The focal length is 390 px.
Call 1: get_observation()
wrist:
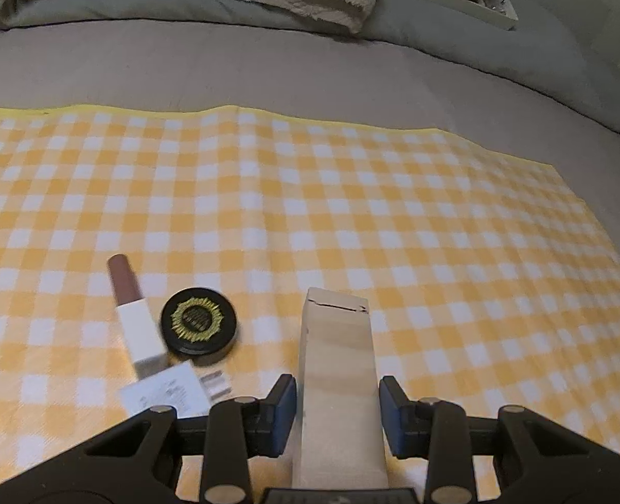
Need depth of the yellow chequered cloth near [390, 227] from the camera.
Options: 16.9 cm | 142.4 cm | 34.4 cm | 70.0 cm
34.4 cm
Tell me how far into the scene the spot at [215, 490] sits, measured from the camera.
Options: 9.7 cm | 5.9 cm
5.9 cm
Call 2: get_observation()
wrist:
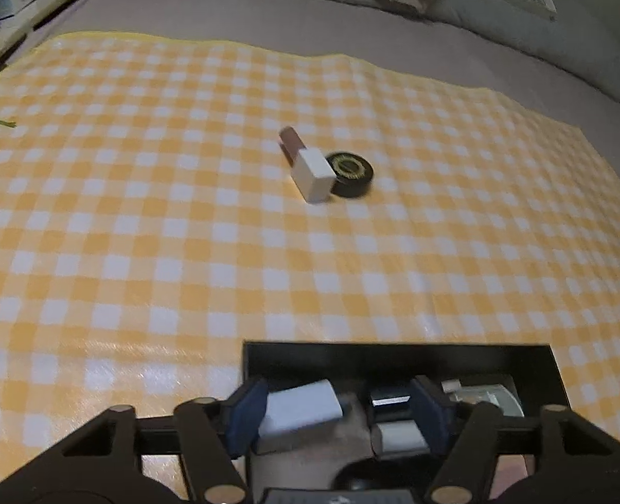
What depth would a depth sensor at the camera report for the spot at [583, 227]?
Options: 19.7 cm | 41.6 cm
41.6 cm
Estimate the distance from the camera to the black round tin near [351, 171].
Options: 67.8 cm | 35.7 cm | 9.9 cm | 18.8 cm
35.7 cm
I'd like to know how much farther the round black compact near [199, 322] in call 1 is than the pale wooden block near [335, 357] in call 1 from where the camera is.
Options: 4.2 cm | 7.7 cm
7.7 cm
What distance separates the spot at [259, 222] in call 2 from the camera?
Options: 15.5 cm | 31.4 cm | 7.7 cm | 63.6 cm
31.4 cm
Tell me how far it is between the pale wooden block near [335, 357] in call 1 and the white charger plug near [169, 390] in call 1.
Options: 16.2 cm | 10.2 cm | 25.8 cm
10.2 cm
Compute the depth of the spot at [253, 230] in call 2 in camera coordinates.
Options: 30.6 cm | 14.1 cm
30.6 cm
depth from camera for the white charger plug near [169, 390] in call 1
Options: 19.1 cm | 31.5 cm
19.1 cm
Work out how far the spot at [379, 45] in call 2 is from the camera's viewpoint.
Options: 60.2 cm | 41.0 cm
60.2 cm
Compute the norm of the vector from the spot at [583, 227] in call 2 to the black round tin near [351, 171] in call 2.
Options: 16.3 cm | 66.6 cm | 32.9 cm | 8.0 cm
32.9 cm
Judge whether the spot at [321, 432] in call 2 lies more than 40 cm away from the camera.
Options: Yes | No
No
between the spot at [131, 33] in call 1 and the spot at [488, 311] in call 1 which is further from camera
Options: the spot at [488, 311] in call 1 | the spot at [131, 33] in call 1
the spot at [131, 33] in call 1
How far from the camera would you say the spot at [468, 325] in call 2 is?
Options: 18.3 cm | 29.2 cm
29.2 cm
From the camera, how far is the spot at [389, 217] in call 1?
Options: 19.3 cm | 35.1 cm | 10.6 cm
35.1 cm
